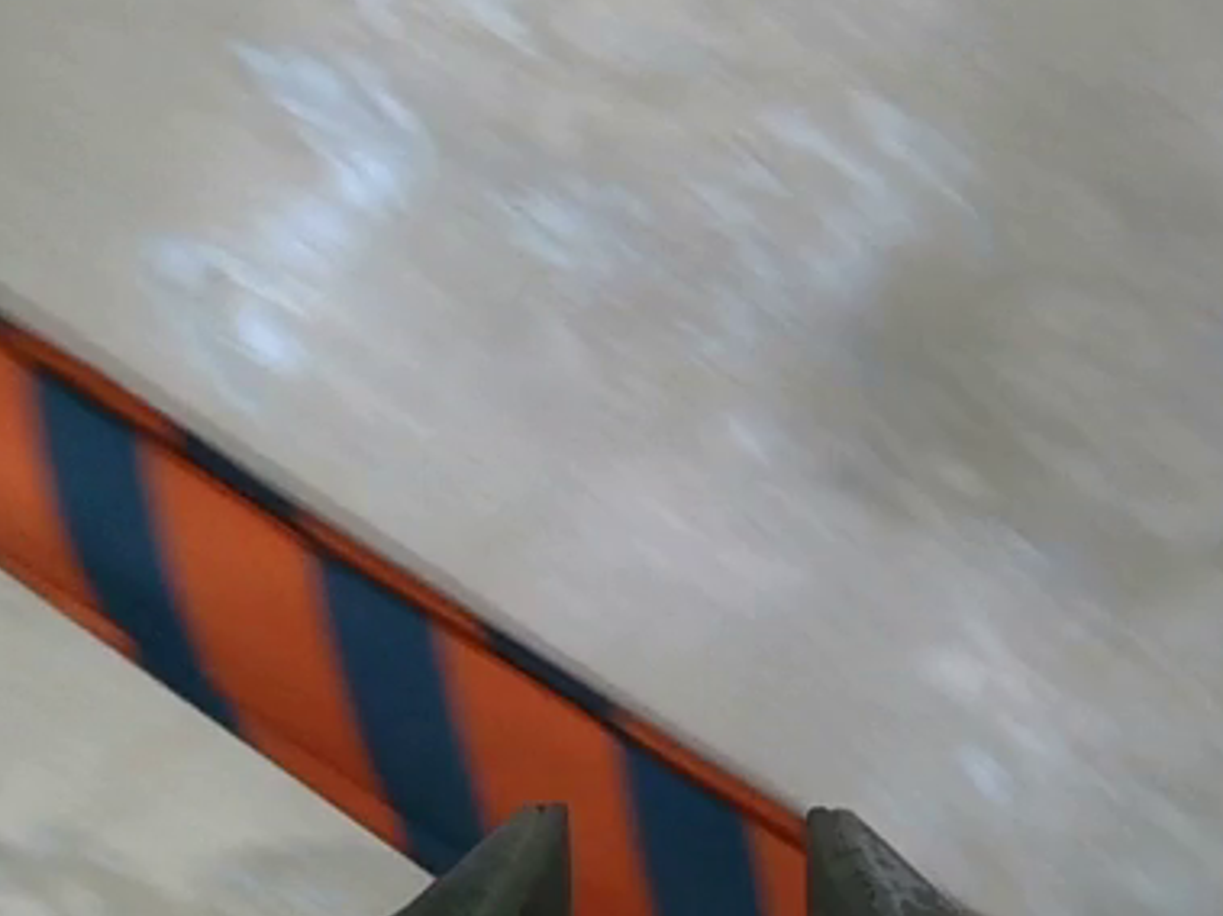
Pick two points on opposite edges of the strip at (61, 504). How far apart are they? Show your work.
Actual span ~ 3.9 cm
Edges: (13, 575), (135, 396)
Apparent span = sqrt((135 - 13)**2 + (575 - 396)**2) = 217 px
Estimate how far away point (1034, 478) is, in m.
0.202
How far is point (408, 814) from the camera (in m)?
0.237
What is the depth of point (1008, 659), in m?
0.210
